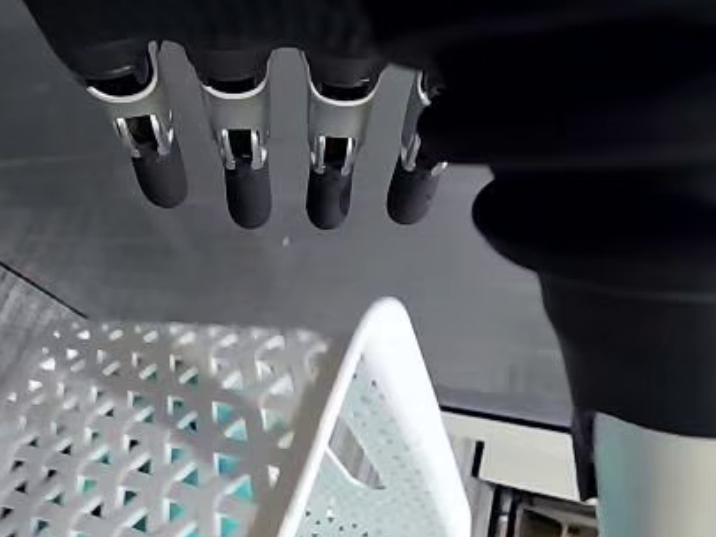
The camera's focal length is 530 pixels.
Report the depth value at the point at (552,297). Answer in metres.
About 0.072m.
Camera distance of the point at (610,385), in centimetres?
About 7.5cm.
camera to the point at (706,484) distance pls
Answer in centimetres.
About 7.8cm.
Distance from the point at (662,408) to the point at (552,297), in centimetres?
About 2.2cm.
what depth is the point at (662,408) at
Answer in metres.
About 0.072m.
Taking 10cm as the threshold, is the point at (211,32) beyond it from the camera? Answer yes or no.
No.
